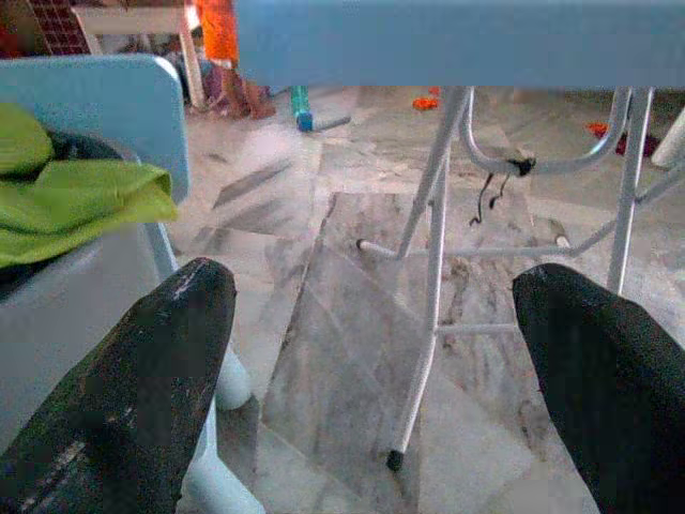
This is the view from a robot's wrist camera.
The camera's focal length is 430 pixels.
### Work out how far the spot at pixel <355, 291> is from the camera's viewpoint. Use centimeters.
I'd say 105.2 cm.

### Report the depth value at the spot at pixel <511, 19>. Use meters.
Somewhere near 0.190 m.

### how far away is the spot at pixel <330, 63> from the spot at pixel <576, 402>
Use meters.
Looks like 0.181 m.

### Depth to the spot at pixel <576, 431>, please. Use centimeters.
7.8 cm, roughly.

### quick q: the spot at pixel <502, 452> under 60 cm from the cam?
no

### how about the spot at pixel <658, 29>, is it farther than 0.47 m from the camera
no

